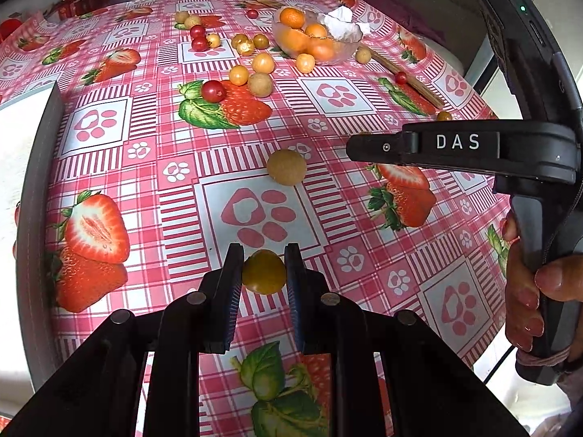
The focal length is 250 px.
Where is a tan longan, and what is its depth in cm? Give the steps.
Pixel: (286, 167)
Endpoints: (267, 160), (305, 174)
Apparent size = sqrt((305 - 267)^2 + (174 - 160)^2) = 40 px
Physical size: about 2.8 cm
Depth = focal length * physical size / apparent size = 250 * 2.8 / 40 = 17.5 cm
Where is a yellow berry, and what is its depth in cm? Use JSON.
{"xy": [264, 271], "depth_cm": 11.0}
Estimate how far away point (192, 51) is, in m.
0.283
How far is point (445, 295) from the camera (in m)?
0.141
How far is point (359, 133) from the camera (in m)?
0.226
